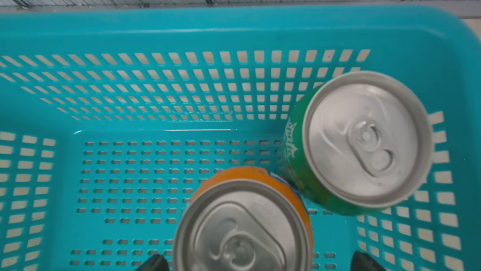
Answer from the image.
Prompt: From the camera's viewpoint, should the upright orange can at (241,241) be moved right or left to close the sideways gap to the green can at (361,139)?
Response: right

Prompt: When swapping the upright orange can at (241,241) and the green can at (361,139), which object travels toward the left of the frame: the upright orange can at (241,241) or the green can at (361,139)?
Response: the green can

Prompt: If y counts upward from the bottom of the image, does min(y of the green can at (361,139), y of the upright orange can at (241,241)) equal the y of the green can at (361,139)?
Response: no

